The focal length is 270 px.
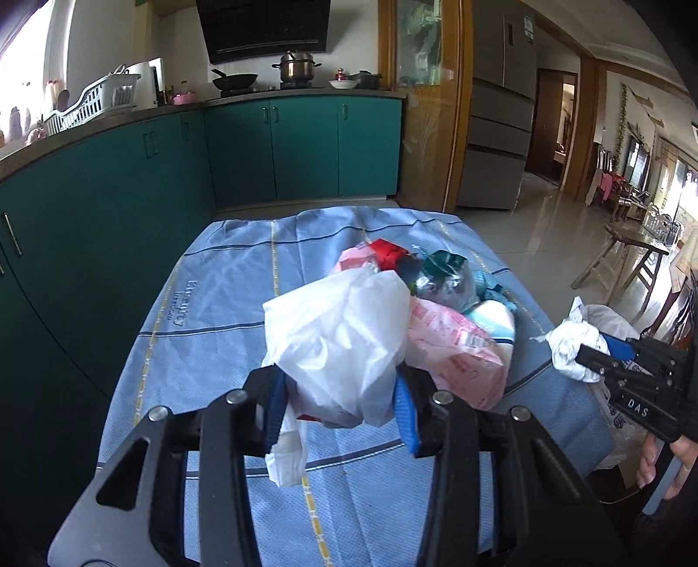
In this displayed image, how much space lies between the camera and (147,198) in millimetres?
786

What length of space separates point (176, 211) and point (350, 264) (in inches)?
43.98

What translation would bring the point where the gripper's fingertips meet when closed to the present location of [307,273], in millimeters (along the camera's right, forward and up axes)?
(-41, 235, 44)

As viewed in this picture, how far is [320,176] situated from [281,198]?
1.006ft

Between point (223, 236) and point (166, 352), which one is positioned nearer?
point (166, 352)

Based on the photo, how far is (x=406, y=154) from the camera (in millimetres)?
1615

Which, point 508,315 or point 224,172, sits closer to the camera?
point 508,315

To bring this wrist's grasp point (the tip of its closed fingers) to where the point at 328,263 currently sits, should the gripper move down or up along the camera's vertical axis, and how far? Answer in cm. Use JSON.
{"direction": "up", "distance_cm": 5.8}

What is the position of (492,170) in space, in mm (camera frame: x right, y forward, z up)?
(1143, 1628, 812)

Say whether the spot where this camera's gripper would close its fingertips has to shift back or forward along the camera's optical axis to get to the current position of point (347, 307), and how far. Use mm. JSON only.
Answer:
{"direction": "back", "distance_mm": 18}

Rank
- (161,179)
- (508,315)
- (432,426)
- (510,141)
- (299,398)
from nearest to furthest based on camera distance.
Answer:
(432,426) → (299,398) → (508,315) → (161,179) → (510,141)

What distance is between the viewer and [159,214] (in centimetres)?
89.3

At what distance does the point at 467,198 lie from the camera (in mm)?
1756

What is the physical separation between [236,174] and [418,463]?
1788mm

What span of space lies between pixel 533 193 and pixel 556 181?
5.555 ft

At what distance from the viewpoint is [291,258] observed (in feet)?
1.287

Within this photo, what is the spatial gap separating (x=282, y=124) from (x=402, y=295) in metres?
1.671

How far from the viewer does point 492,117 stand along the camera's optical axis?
1.368 metres

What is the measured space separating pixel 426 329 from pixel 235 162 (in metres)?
1.713

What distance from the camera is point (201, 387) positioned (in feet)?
0.719

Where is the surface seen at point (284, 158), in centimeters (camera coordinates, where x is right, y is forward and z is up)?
(-34.3, 157.4, 77.8)

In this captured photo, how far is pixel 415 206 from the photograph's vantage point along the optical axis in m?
1.620

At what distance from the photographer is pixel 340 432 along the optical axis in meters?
0.194

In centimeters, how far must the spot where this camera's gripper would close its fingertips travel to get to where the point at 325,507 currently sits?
13.0

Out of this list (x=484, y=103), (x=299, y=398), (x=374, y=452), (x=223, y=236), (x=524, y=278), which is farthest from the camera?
(x=484, y=103)

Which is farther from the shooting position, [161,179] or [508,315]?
[161,179]

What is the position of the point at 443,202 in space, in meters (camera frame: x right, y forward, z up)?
(0.553, 1.283, 0.406)
